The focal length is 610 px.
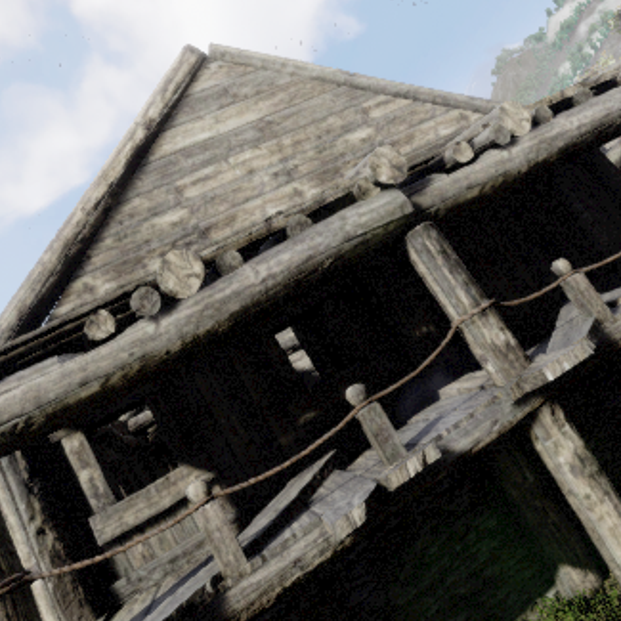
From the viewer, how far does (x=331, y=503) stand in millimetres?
5201

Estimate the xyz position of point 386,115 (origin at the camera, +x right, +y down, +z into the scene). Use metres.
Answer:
(1.21, -3.01, 9.25)

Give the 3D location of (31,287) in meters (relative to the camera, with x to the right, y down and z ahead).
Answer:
(-3.29, -0.30, 7.99)

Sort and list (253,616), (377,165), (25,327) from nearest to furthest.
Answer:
(253,616)
(377,165)
(25,327)

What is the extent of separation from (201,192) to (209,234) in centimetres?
62

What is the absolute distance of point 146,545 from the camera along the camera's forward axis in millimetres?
7071

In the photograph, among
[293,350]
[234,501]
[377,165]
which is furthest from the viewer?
[293,350]

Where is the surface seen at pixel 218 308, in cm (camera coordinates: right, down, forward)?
(-78, -3, 566)

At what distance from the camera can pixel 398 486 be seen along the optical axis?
200 inches

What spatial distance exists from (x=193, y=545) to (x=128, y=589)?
737 mm

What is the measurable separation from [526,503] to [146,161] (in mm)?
6658

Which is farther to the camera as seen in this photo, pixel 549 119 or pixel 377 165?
pixel 549 119

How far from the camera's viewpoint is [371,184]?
623cm

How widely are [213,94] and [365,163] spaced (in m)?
3.74

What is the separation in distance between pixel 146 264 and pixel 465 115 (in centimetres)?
531

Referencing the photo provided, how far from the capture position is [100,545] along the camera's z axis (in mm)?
6963

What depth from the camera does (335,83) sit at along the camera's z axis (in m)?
9.26

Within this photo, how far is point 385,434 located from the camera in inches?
209

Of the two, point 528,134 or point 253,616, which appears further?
point 528,134

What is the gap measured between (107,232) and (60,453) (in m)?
2.82

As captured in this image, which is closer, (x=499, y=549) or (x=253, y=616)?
(x=253, y=616)

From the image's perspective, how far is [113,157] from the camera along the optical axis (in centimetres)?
853

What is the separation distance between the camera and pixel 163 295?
607 centimetres
